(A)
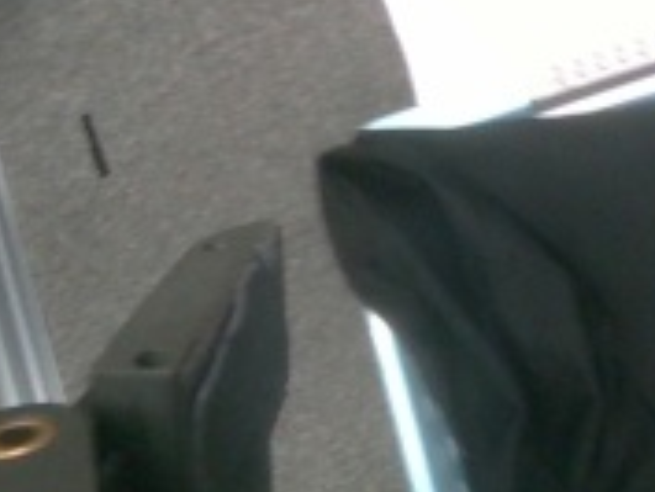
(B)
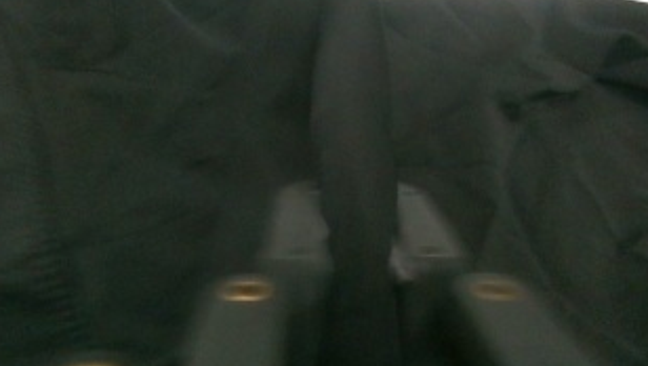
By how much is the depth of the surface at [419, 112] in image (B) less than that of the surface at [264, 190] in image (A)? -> 35.2 inches
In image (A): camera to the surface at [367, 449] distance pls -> about 39.5 inches
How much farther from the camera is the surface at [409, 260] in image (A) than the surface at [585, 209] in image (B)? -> 1.5 inches
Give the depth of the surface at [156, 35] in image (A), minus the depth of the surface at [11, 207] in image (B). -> 40.7 inches
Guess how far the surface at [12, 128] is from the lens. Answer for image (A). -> about 47.5 inches
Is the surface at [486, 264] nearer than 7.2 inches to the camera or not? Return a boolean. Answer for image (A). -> false
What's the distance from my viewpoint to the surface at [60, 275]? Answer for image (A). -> about 45.5 inches
